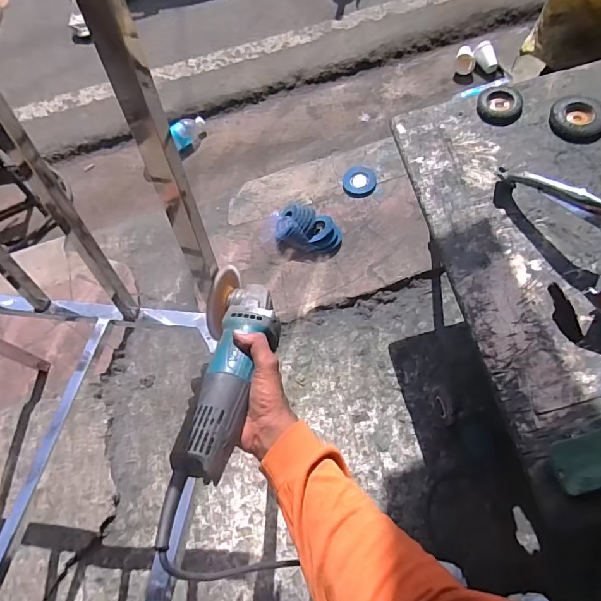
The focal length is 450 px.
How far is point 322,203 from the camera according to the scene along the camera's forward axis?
1.324 meters

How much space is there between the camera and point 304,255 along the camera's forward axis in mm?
1245

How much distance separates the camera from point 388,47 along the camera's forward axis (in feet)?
5.745

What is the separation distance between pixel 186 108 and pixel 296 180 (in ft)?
2.207

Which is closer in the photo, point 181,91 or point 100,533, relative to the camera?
point 100,533

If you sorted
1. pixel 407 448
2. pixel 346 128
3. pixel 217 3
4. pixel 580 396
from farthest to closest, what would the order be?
pixel 217 3
pixel 346 128
pixel 407 448
pixel 580 396

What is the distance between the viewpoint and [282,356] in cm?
115.8

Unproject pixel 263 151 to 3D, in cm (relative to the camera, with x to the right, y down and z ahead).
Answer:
(-13.0, -54.4, 167.2)

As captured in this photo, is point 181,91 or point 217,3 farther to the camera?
point 217,3

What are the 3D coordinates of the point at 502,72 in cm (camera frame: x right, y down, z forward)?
(76.8, -86.3, 162.9)

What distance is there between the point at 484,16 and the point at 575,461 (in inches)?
72.92

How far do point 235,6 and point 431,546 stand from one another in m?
2.190

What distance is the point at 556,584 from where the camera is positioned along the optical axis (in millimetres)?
830

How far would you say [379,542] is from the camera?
40.7 cm

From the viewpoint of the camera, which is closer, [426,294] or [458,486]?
[458,486]

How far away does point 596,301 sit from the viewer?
63.6cm

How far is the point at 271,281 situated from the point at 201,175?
61.6 centimetres

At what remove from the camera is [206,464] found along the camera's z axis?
17.58 inches

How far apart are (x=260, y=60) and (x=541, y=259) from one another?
1.551 metres

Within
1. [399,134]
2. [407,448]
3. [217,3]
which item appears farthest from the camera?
[217,3]

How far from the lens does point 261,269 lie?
1248 mm

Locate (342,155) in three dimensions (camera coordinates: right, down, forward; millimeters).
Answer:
(136, -456, 1406)

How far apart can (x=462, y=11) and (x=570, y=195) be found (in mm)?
1508
